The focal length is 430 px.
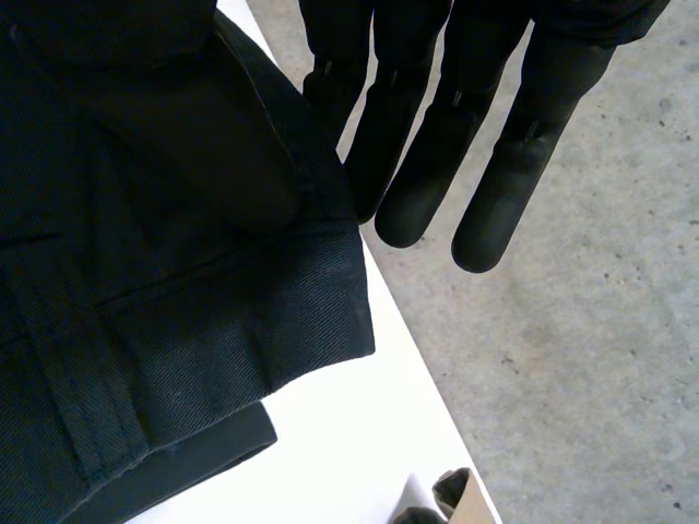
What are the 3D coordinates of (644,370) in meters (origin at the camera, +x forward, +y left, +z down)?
(0.521, -0.366, 0.137)

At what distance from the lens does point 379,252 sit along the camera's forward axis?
2.087 ft

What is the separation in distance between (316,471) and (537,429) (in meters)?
0.400

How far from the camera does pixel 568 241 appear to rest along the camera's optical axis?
543mm

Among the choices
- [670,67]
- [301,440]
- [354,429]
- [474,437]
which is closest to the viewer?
[301,440]

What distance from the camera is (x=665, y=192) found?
0.502 metres

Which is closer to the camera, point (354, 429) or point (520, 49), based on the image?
point (354, 429)

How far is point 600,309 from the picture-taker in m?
0.535

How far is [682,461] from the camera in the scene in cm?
51.4

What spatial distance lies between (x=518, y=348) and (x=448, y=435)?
0.147 metres

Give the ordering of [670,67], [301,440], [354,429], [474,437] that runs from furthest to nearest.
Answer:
[474,437] > [670,67] > [354,429] > [301,440]

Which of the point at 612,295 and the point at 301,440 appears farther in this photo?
the point at 612,295

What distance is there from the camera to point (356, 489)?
32.5cm

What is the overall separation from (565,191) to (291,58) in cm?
44.6

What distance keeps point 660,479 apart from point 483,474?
0.210m

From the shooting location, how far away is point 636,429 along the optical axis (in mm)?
529

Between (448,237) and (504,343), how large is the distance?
162mm

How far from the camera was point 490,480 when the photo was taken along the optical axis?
0.599m

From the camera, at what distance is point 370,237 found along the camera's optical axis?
2.096ft

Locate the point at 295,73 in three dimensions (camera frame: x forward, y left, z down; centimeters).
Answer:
(66.4, 7.8, -28.7)

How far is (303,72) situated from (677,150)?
507 mm

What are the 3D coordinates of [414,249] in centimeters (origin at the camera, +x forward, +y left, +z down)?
(61.7, -9.8, -1.3)
